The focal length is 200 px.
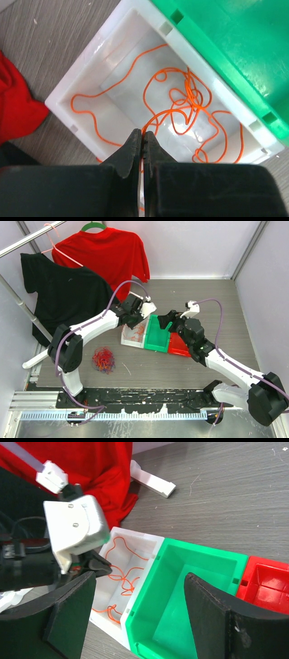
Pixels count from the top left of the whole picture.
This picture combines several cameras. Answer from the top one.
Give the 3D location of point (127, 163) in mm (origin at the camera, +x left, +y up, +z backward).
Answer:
(7, -23, -83)

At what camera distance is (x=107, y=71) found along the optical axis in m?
0.208

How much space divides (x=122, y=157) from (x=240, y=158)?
13.4cm

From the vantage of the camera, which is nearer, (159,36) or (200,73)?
(200,73)

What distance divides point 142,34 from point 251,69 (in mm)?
112

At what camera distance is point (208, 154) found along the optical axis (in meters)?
0.222

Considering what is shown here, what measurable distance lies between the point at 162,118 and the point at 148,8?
12.8 cm

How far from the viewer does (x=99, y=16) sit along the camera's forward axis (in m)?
0.213

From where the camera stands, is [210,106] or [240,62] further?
[210,106]

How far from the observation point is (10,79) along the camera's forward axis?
244 millimetres

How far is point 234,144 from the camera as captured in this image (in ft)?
0.639

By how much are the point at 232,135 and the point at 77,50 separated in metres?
0.201

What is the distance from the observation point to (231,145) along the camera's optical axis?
7.84 inches

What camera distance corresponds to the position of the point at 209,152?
223 millimetres

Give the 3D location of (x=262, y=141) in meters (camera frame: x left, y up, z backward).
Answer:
(-0.081, -0.023, -0.133)

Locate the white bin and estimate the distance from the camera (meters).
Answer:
[84, 85], 0.177 meters

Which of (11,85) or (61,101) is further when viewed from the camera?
(11,85)

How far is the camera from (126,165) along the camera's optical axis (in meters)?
0.080
